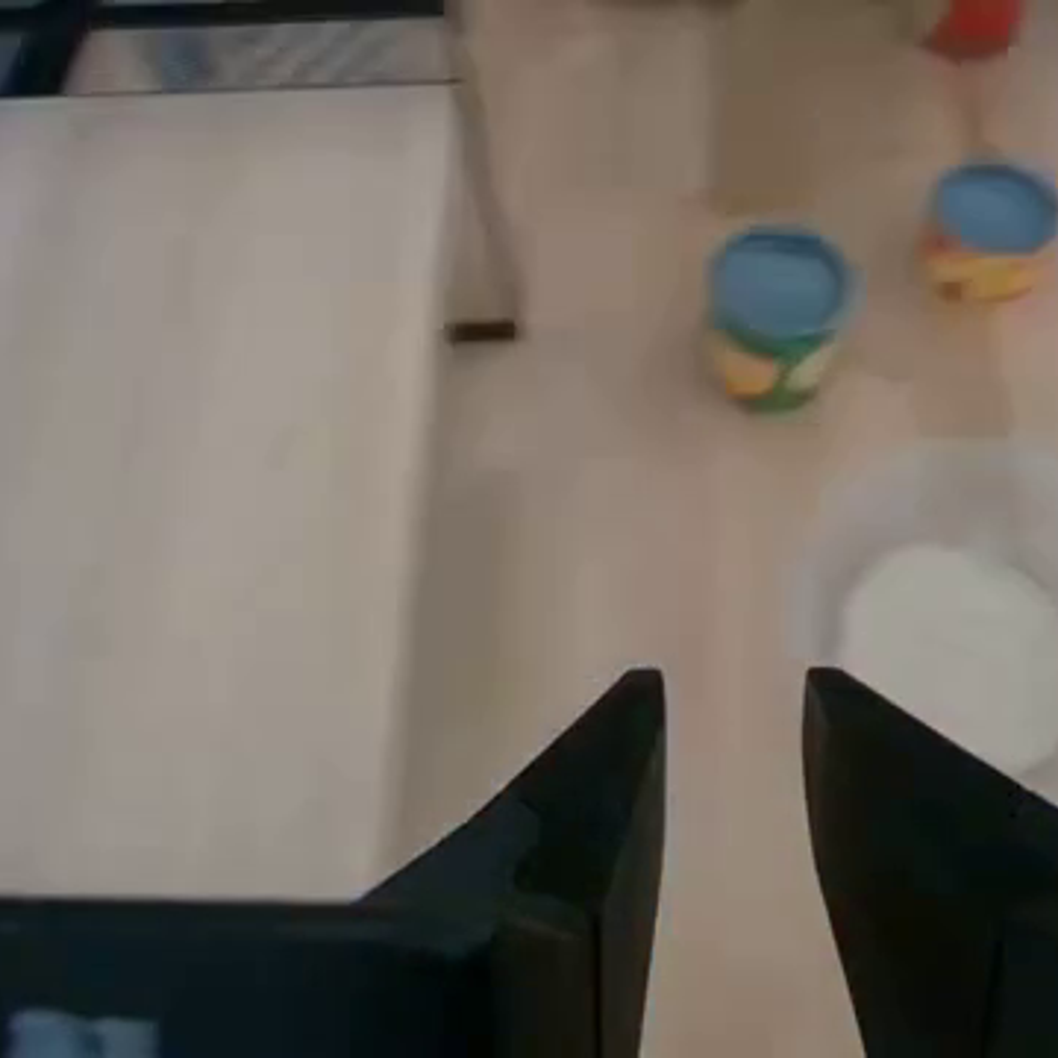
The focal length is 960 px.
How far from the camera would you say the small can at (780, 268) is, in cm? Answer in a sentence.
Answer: Seen from the camera, the small can at (780, 268) lies at a depth of 41.9 centimetres.
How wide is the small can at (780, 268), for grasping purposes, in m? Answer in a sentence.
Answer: The physical width of the small can at (780, 268) comes out to 0.055 metres.
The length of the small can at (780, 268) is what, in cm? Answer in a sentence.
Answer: A ruler laid along the small can at (780, 268) would read about 8.1 centimetres.
